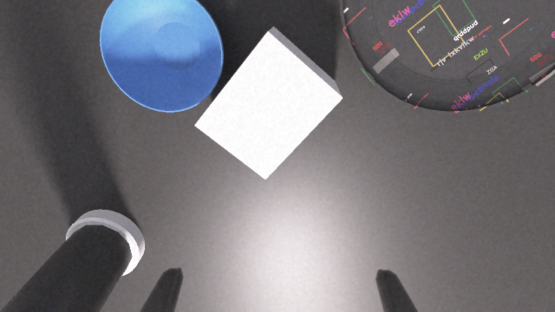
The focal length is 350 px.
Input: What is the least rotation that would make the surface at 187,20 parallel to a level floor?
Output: 34°.
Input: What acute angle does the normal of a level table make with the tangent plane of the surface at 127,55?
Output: 39°.
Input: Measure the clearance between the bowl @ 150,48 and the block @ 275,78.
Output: 0.7 centimetres.
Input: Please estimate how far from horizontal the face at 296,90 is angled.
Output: 0°.
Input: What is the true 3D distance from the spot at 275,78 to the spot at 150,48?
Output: 13.8 centimetres.
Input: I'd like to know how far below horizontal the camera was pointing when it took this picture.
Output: 66°.
